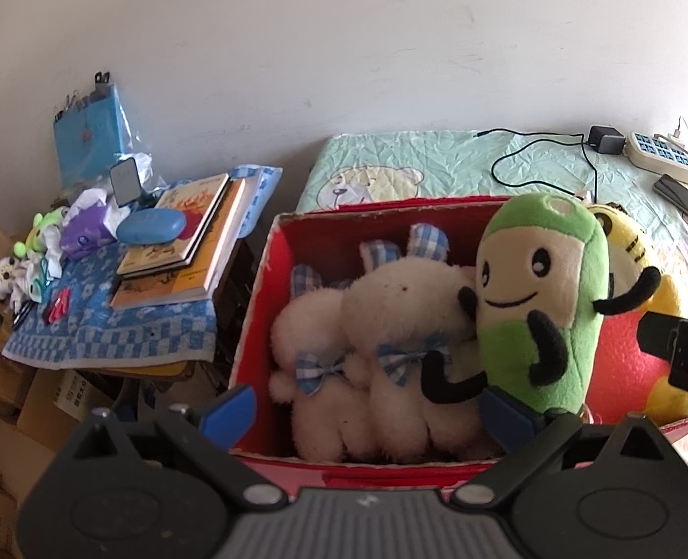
- distance from pixel x=342, y=255 to the red cardboard box at x=389, y=208: 6 cm
- distance from the green plush at x=539, y=289 to the low table at x=116, y=328: 52 cm
- distance from pixel x=473, y=350 to pixel x=628, y=350: 10 cm
- distance from pixel x=650, y=319 to pixel x=230, y=532: 16 cm
